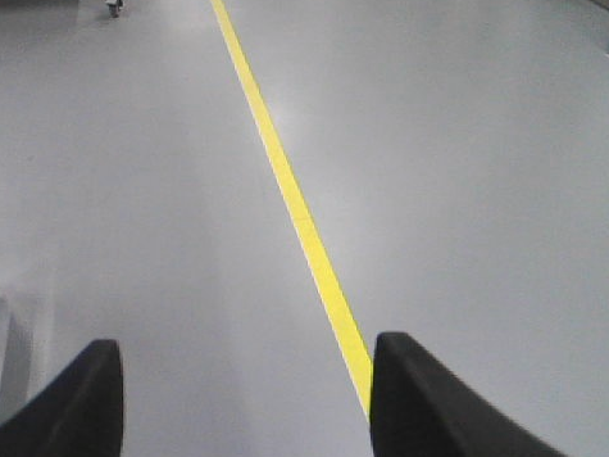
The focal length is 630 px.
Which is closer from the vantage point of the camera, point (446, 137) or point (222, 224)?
point (222, 224)

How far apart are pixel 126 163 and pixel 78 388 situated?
6.191 feet

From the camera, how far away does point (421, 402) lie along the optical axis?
0.315ft

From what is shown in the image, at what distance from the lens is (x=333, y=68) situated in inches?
96.30

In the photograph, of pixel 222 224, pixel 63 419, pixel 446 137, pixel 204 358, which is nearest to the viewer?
pixel 63 419

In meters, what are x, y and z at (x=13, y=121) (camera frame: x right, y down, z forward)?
(-0.982, -0.362, 2.078)

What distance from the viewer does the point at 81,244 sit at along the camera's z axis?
1.603 metres

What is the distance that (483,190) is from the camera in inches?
72.56

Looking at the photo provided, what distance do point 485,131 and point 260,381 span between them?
1.215m

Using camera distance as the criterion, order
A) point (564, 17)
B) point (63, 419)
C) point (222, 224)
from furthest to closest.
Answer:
point (564, 17) > point (222, 224) > point (63, 419)

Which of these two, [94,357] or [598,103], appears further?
[598,103]

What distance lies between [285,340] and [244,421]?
218 millimetres

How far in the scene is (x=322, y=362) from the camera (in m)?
1.341

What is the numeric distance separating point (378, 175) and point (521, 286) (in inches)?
21.11

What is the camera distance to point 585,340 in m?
1.424

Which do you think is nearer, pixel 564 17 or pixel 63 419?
pixel 63 419

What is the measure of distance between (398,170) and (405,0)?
4.687 ft

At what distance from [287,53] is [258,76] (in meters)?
0.235

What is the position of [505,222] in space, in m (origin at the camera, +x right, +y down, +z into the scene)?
(0.525, -0.015, 1.733)

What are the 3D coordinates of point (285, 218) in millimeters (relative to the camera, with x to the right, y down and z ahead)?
(-52, -25, 1715)

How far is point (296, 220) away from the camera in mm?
1712

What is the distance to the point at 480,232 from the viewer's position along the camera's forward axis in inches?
66.70

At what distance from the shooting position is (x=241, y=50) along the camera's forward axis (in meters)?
2.562
